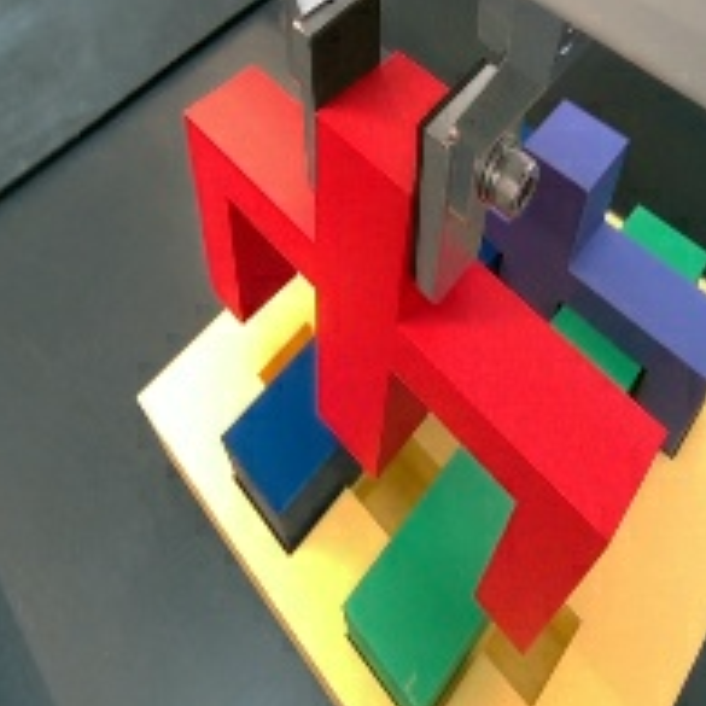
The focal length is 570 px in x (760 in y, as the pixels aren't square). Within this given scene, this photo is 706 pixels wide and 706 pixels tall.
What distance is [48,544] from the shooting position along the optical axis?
301mm

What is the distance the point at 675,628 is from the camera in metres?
0.213

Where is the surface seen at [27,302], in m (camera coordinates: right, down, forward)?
(-0.216, -0.025, 0.374)

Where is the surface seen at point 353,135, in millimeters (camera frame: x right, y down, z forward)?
(0, -38, 129)

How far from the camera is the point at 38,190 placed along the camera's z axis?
16.59 inches

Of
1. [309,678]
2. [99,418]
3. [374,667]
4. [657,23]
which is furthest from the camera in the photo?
[99,418]

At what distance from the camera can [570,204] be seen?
0.716 feet

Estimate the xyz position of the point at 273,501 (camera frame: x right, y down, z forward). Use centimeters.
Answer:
(-3.0, 4.2, 21.7)

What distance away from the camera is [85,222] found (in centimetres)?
40.2

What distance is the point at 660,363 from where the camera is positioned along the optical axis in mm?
221

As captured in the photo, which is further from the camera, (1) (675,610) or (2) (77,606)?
(2) (77,606)

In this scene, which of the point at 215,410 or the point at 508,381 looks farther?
the point at 215,410

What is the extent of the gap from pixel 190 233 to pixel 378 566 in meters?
0.254

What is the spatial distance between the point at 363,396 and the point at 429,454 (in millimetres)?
83

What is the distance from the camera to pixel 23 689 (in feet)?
0.891

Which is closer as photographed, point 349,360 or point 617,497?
point 617,497

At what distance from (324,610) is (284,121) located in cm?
14.0

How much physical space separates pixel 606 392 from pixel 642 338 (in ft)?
0.325

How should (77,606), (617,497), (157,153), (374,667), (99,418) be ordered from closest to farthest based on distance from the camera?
(617,497), (374,667), (77,606), (99,418), (157,153)

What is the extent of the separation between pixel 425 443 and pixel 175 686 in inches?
5.73

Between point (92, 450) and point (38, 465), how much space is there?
0.031 metres

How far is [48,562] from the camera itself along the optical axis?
0.297m

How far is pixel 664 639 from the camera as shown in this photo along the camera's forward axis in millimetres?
211
